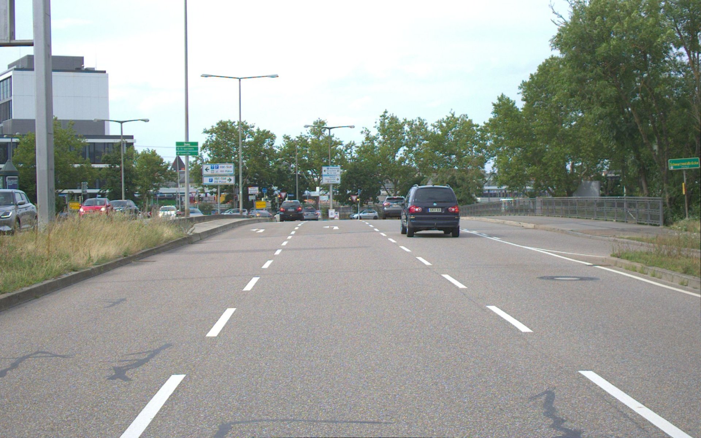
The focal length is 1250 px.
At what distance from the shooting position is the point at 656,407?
28.7ft

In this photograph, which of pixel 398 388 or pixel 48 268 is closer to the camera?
pixel 398 388

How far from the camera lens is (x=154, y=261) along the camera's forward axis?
29243 mm

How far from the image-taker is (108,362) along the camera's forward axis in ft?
37.4

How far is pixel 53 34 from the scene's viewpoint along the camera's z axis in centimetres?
3148

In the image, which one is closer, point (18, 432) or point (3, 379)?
point (18, 432)

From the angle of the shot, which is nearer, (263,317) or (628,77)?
(263,317)

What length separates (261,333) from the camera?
44.5 feet

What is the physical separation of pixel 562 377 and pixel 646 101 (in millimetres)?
37452

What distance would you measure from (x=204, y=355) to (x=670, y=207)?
39.0m

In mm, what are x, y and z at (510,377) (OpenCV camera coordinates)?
(1323, 1319, 10170)

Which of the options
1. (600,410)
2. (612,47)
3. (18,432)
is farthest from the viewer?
(612,47)

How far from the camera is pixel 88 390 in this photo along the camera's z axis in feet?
31.7

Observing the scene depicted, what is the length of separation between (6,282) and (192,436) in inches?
483

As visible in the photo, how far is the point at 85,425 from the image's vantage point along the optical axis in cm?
822

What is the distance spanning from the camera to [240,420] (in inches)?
329

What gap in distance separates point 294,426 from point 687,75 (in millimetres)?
40260

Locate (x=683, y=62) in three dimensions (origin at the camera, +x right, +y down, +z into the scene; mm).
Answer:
(11848, -5326, 44222)

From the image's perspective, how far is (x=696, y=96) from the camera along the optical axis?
48861mm

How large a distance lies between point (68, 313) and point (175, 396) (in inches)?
295

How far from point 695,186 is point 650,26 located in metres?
5.80

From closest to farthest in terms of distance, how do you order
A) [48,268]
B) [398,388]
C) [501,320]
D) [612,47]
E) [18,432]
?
[18,432]
[398,388]
[501,320]
[48,268]
[612,47]

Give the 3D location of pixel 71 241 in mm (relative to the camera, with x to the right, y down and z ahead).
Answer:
(-5976, 572, 26961)
